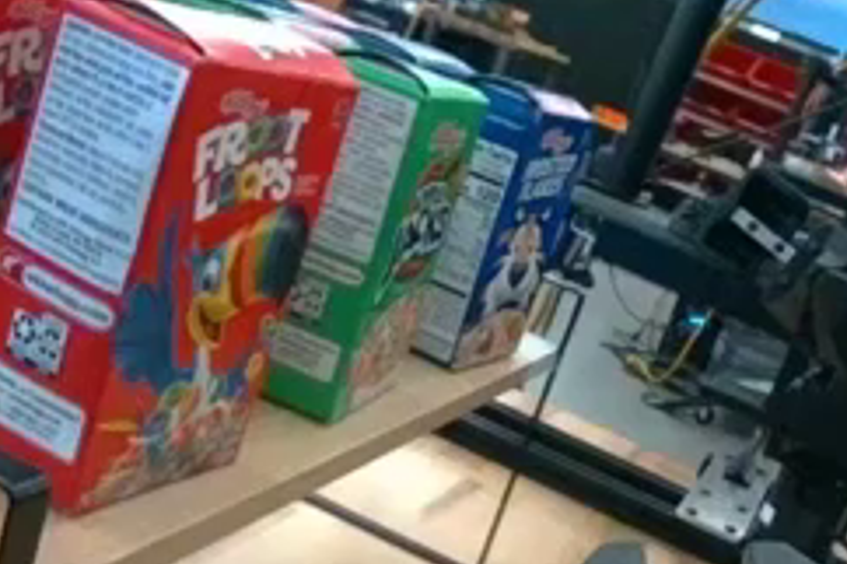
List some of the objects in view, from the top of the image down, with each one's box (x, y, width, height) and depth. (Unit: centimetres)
green cereal box: [266, 53, 220, 367], 38.5 cm
blue cereal box: [413, 77, 182, 291], 49.3 cm

